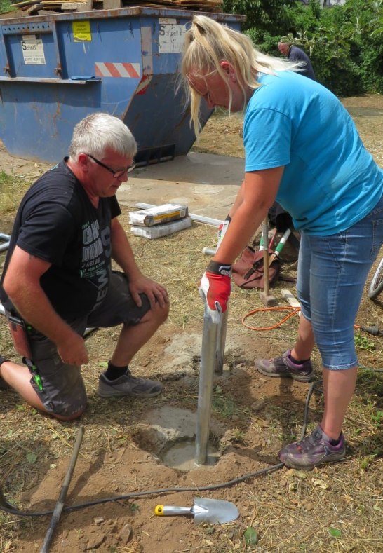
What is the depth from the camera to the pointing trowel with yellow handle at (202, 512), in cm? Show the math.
Edges: (155, 506), (239, 515)
Actual size parallel to the image plane: about 37.7 cm
Size in the image = sqrt((239 - 155)^2 + (515 - 506)^2) = 84 px
Focal length: about 470 px
Depth = focal length * actual size / size in the image = 470 * 37.7 / 84 = 210.9 cm
